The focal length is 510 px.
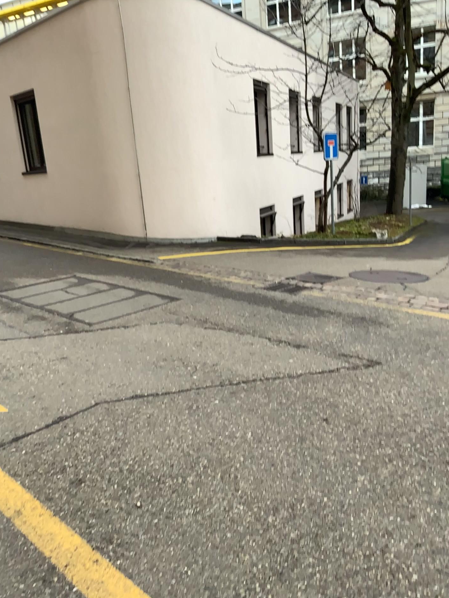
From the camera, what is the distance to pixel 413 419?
2.94 meters

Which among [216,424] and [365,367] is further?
[365,367]

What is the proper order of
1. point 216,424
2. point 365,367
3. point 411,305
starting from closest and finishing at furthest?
point 216,424 < point 365,367 < point 411,305

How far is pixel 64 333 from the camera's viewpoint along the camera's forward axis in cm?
457

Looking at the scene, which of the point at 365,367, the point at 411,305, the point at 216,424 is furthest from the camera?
the point at 411,305

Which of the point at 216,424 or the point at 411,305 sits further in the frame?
the point at 411,305

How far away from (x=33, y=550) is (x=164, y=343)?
2308mm

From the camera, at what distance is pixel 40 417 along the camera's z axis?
313cm

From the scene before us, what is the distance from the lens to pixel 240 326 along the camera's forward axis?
4585mm

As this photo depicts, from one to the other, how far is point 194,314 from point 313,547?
10.2ft

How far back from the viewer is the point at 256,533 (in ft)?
6.84

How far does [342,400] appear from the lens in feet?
10.5

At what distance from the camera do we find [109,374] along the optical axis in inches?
146

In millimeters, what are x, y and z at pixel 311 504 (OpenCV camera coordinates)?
(383, 910, 2246)

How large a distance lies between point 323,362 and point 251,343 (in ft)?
2.16

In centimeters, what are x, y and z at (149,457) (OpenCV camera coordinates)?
(-39, 83, 265)

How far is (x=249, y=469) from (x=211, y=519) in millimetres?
398

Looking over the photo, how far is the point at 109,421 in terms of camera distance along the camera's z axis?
119 inches

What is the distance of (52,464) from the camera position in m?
2.62

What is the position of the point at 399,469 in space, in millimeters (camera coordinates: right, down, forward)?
(850, 829, 2474)

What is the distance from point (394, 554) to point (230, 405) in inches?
55.5

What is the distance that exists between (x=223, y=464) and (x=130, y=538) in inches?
24.6
